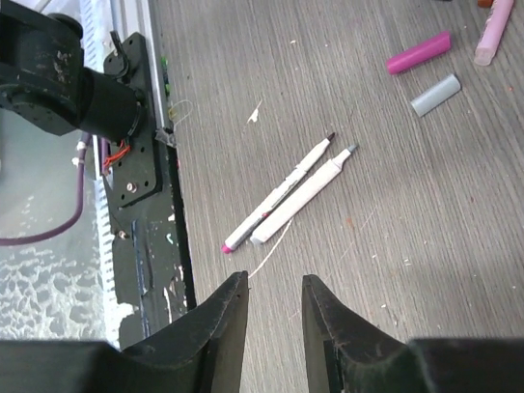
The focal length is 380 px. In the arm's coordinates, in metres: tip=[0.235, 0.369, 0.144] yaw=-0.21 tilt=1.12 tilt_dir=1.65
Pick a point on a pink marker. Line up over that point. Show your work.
Pink marker: at (440, 43)
Where the gripper would land: (374, 289)
Offset right in the picture ≈ 0.057 m
Offset up in the picture ≈ 0.155 m
Picture right, in the arm's axes = (cos(yaw), sin(yaw)) = (cos(-0.21), sin(-0.21)) = (0.978, -0.208)
Picture up, in the arm's axes = (-sin(yaw), cos(yaw)) = (0.208, 0.978)
Move = offset right × picture right + offset up × picture up = 0.057 × (0.978, -0.208) + 0.155 × (0.208, 0.978) = (0.088, 0.140) m
New position = tip + move = (0.235, 0.369) + (0.088, 0.140) = (0.323, 0.509) m
Length of the move = √(0.088² + 0.140²) = 0.165 m
Lined up already (within 0.02 m)? 0.165 ≥ 0.02, so no
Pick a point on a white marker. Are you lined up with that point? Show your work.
White marker: at (330, 169)
Where the gripper would land: (374, 289)
Offset right in the picture ≈ -0.026 m
Offset up in the picture ≈ 0.089 m
Picture right, in the arm's axes = (cos(yaw), sin(yaw)) = (cos(-0.21), sin(-0.21)) = (0.978, -0.208)
Picture up, in the arm's axes = (-sin(yaw), cos(yaw)) = (0.208, 0.978)
Move = offset right × picture right + offset up × picture up = -0.026 × (0.978, -0.208) + 0.089 × (0.208, 0.978) = (-0.007, 0.092) m
New position = tip + move = (0.235, 0.369) + (-0.007, 0.092) = (0.228, 0.461) m
Length of the move = √((-0.007)² + 0.092²) = 0.092 m
Lined up (within 0.02 m)? 0.092 ≥ 0.02, so no
